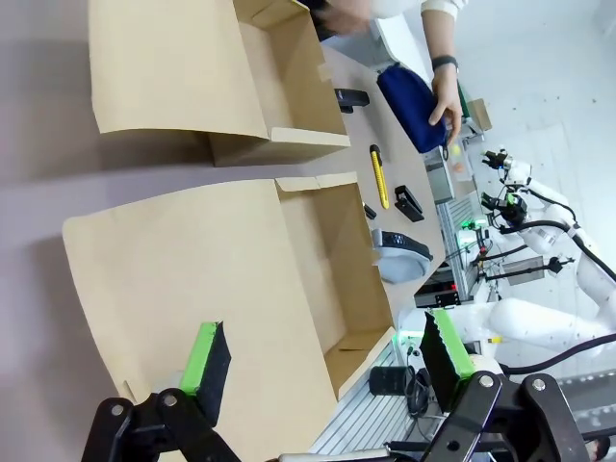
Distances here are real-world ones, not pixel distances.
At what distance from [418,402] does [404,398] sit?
8.3 centimetres

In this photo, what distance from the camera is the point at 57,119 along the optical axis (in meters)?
0.239

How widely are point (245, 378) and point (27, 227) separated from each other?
0.212 m

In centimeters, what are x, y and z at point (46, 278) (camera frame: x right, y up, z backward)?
(-20.5, -3.3, -21.9)

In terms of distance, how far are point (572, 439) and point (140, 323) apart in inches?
8.80

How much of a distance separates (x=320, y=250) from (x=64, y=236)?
38.6cm

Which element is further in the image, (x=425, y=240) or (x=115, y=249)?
(x=425, y=240)

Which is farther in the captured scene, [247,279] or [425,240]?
[425,240]

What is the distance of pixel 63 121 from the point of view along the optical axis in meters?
0.244

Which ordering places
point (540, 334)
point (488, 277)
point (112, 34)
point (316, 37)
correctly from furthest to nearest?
point (488, 277) → point (540, 334) → point (316, 37) → point (112, 34)

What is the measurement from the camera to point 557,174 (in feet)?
8.436

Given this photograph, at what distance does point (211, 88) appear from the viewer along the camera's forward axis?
10.51 inches

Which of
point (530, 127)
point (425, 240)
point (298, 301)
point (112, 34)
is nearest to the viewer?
point (112, 34)

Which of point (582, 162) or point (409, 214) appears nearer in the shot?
point (409, 214)

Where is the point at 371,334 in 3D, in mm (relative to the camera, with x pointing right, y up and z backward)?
(93, -143, -491)

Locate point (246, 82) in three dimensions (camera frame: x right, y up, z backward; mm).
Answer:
(-59, 150, -312)

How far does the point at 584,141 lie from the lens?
2.364 meters

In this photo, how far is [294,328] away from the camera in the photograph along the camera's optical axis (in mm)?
310

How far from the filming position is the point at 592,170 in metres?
2.372

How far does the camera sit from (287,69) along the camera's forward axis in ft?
1.649

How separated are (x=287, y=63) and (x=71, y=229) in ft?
1.419

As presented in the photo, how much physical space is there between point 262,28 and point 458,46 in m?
3.069

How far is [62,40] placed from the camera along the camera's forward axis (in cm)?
24.0
